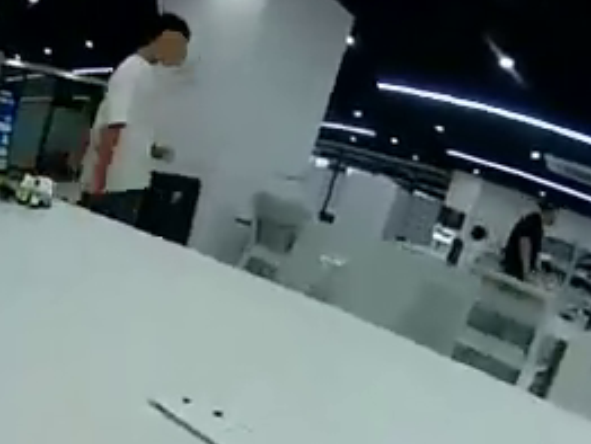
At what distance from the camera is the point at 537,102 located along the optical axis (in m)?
4.440

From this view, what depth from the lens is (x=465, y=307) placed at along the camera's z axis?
0.916m

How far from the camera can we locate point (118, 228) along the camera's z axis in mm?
1280

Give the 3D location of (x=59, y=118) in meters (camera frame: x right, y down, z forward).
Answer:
(-2.897, -1.445, 5.367)

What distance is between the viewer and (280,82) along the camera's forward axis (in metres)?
3.221

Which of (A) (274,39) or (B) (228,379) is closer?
(B) (228,379)

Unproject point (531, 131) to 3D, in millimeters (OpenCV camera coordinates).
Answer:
(2669, -1179, 4994)

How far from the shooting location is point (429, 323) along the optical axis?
3.105ft

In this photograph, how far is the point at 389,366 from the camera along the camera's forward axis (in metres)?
0.710

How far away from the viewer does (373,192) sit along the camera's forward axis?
2504 millimetres

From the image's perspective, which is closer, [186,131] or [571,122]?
[186,131]

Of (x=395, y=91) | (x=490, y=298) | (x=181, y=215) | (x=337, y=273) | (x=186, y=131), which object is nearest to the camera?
(x=337, y=273)

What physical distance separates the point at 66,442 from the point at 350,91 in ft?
18.863

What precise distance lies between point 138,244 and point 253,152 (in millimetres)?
2082

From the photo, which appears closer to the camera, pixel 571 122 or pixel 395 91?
pixel 571 122

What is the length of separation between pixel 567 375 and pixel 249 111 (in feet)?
7.966

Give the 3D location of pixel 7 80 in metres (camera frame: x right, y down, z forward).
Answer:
(-3.562, -2.025, 5.069)

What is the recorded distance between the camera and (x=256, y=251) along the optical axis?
8.981 feet

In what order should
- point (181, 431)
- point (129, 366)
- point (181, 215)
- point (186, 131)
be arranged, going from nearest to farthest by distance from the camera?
point (181, 431), point (129, 366), point (181, 215), point (186, 131)

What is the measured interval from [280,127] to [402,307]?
8.106 feet

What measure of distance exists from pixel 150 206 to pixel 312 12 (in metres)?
1.841

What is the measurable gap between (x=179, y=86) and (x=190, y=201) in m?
0.937

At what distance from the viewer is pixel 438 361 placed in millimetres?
819
